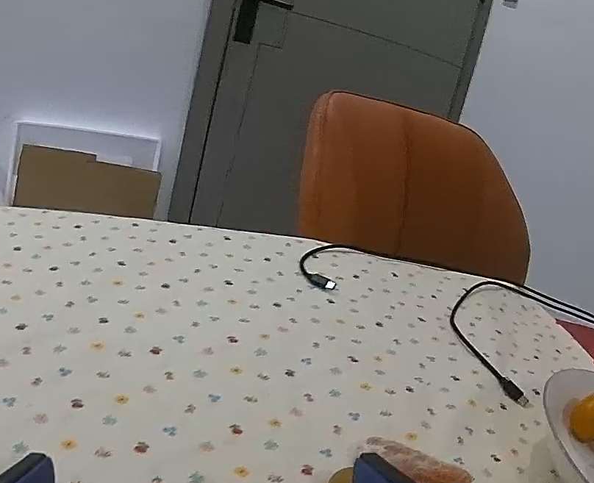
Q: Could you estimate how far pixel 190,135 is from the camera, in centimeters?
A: It's roughly 166.7 cm from the lens.
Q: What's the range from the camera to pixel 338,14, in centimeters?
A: Maybe 162.3 cm.
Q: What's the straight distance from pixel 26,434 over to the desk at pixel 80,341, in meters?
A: Estimated: 0.090 m.
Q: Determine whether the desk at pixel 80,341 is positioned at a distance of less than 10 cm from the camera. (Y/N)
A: N.
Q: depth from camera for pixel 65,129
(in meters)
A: Maybe 1.550 m.
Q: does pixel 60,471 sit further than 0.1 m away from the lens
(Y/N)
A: Y.
